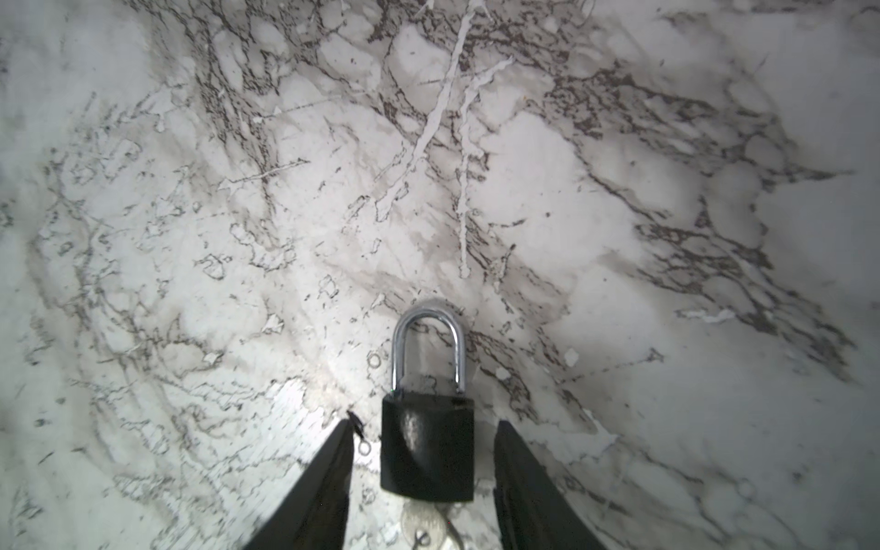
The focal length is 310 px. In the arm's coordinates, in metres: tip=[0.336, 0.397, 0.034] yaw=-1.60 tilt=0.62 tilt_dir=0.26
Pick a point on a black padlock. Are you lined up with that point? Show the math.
Black padlock: pixel (426, 453)
Where the gripper would land if it went straight down: (425, 435)
Error right in the image ≈ 0.000 m
Error up in the image ≈ -0.005 m
Image right, in the arm's axes = (cos(yaw), sin(yaw)) = (cos(-1.60), sin(-1.60)) = (-0.029, -1.000)
Image up, in the arm's axes = (-sin(yaw), cos(yaw)) = (1.000, -0.029)
Move = error right × image right + error up × image up = 0.000 × (-0.029, -1.000) + (-0.005) × (1.000, -0.029) = (-0.005, 0.000) m
Goal = tip + move = (0.336, 0.397) + (-0.005, 0.000) = (0.331, 0.397) m
Distance to move = √((-0.005)² + 0.000²) = 0.005 m
Lined up (within 0.02 m)? 0.005 < 0.02, so yes
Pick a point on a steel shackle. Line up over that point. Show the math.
Steel shackle: pixel (438, 312)
Where the gripper would land if it went straight down: (425, 435)
Error right in the image ≈ 0.002 m
Error up in the image ≈ 0.036 m
Image right, in the arm's axes = (cos(yaw), sin(yaw)) = (cos(-1.60), sin(-1.60)) = (-0.029, -1.000)
Image up, in the arm's axes = (-sin(yaw), cos(yaw)) = (1.000, -0.029)
Move = error right × image right + error up × image up = 0.002 × (-0.029, -1.000) + 0.036 × (1.000, -0.029) = (0.036, -0.003) m
Goal = tip + move = (0.336, 0.397) + (0.036, -0.003) = (0.372, 0.394) m
Distance to move = √(0.036² + (-0.003)²) = 0.036 m
Already lined up (within 0.02 m)? 0.036 ≥ 0.02, so no
